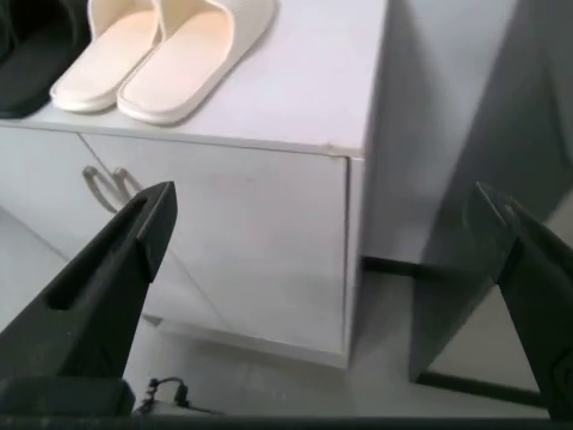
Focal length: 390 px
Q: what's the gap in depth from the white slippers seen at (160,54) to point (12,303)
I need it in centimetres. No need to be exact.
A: 68
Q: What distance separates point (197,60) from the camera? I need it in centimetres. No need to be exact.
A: 36
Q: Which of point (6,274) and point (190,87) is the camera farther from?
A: point (6,274)
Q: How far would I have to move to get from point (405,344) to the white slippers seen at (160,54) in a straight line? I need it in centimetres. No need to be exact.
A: 77
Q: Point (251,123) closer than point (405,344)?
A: Yes
